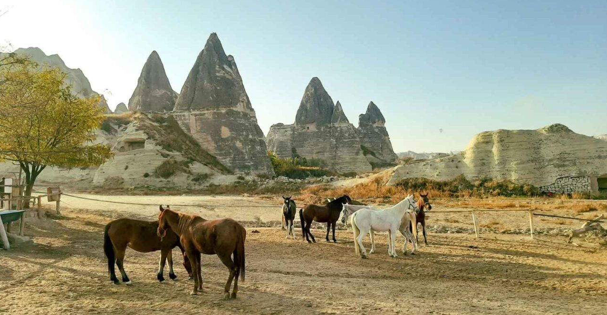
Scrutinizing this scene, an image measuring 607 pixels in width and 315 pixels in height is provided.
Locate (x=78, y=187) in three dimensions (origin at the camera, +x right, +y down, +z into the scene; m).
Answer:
(-25.15, 3.40, 40.62)

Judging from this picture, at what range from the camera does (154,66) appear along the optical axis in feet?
247

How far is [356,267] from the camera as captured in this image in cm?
939

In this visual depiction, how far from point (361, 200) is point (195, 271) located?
24554 mm

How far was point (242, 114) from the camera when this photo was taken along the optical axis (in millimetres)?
58475

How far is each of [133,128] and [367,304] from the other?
49.7 metres

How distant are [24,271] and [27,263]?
908 millimetres

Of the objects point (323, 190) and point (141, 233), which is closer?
point (141, 233)

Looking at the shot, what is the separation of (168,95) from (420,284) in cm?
7469

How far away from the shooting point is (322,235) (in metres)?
15.5

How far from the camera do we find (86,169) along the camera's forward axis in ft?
153

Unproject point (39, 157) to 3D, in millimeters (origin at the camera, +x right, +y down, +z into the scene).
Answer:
(-10525, 20, 14521)

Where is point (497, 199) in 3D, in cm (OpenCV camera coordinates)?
(1544, 332, 2884)

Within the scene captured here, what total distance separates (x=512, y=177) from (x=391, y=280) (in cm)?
2992

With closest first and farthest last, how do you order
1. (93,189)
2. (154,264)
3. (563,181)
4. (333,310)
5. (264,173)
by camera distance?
(333,310), (154,264), (563,181), (93,189), (264,173)

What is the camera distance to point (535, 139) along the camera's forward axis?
3417 cm

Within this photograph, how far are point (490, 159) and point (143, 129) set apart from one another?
139 ft

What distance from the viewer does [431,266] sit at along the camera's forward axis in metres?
9.52

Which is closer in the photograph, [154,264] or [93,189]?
[154,264]

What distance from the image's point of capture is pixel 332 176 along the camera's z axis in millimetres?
56122

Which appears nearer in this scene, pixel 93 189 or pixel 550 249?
pixel 550 249

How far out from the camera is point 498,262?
9.88 metres

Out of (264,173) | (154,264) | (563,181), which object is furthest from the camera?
(264,173)
